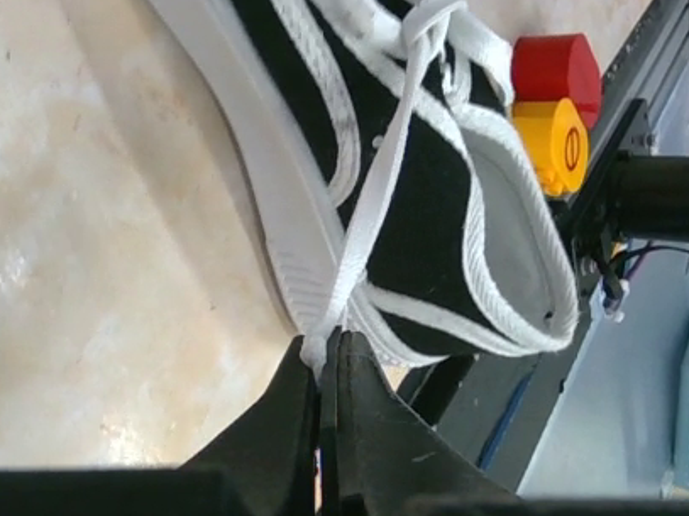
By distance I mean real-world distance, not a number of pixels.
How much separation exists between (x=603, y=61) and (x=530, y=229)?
34.2cm

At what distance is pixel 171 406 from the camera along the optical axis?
217mm

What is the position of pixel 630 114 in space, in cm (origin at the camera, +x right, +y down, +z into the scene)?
(22.5, -11.4, 57.9)

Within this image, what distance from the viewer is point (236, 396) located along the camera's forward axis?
0.787 feet

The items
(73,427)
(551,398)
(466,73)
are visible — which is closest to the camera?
(73,427)

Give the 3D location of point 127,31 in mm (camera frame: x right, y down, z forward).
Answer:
(-56, -59, 189)

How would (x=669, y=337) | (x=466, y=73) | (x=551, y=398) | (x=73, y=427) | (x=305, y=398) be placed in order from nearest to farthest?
1. (x=305, y=398)
2. (x=73, y=427)
3. (x=466, y=73)
4. (x=551, y=398)
5. (x=669, y=337)

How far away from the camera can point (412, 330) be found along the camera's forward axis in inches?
9.16

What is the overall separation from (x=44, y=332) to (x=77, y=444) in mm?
33

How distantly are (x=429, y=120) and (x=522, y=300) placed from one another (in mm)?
83

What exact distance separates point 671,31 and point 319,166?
600mm

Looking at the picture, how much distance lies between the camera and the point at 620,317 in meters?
0.60

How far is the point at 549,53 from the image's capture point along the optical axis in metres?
0.39

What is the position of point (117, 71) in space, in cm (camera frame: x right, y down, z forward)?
(-5.9, -4.8, 18.7)

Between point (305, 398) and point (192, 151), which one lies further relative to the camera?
point (192, 151)

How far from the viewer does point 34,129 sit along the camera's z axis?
0.17m

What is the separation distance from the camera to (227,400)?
0.778ft

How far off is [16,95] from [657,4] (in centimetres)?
64.3

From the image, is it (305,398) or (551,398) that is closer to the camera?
(305,398)

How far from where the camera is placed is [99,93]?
0.18m

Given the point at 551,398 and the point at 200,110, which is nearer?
the point at 200,110

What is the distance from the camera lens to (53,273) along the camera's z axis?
7.02 inches

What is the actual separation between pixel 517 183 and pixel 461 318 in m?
0.05
